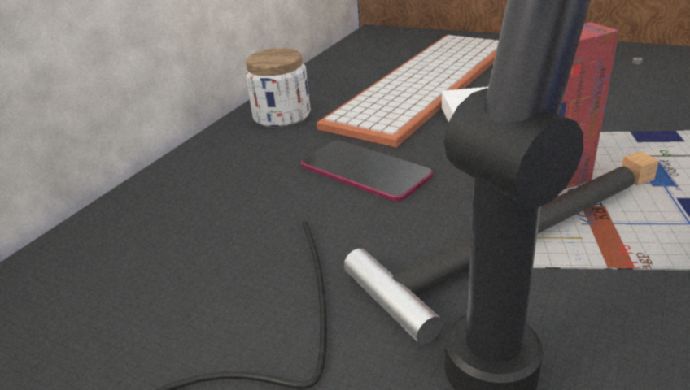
**How distant is the phone @ [368, 170] from the cube @ [641, 166]? (Unit: cm)**
30.5 cm

**Report the depth value at point [112, 204]. (Unit: cm)**
68.6 cm

**Based on this photo, what's the distance between the hammer @ [457, 259] and the keyboard @ [411, 92]? (Unit: cm)**
41.6 cm

**How far is it from point [368, 186] over to point [394, 40]? (Unit: cm)**
57.8 cm

**Which is the far one, point [593, 158] or the keyboard @ [411, 92]?**
The keyboard @ [411, 92]

**Between the cube @ [641, 166] and the hammer @ [457, 259], which is nearer the lens?**
The hammer

